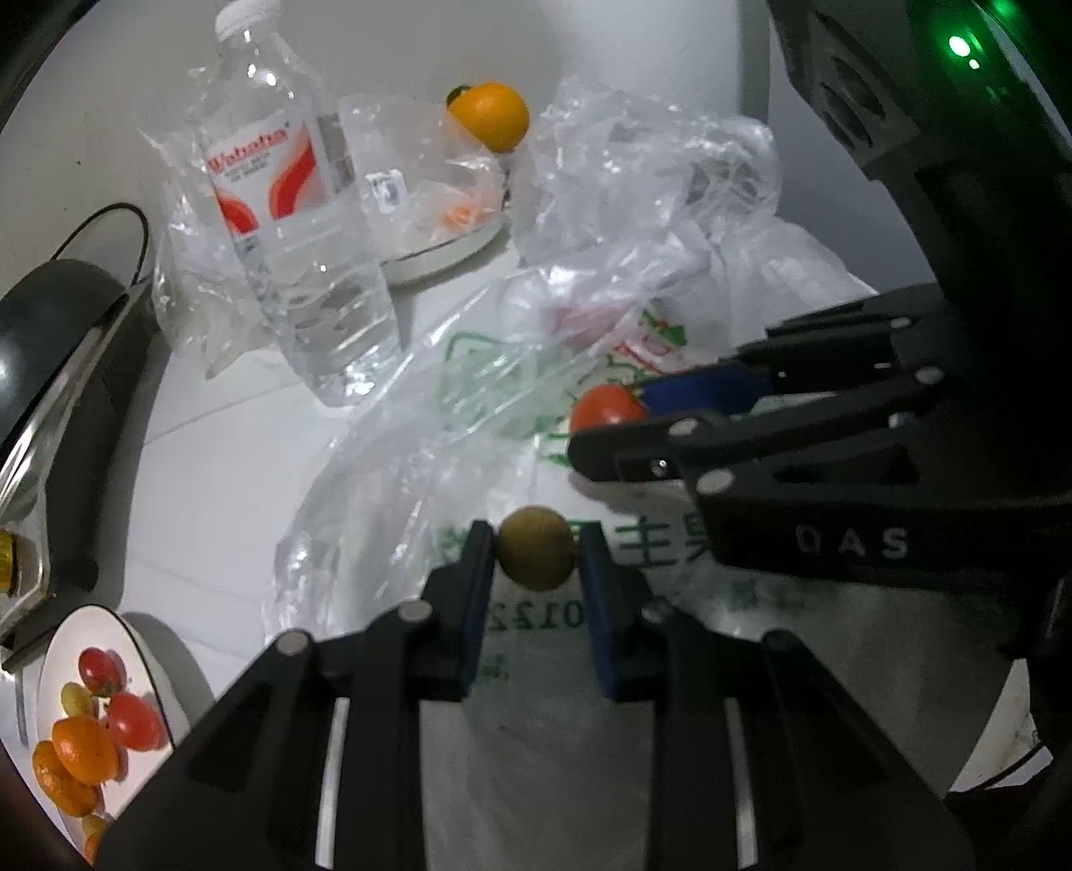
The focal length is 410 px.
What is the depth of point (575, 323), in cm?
16.0
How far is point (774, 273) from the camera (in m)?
0.191
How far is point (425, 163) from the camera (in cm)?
25.0
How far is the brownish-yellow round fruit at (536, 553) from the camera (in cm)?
12.1
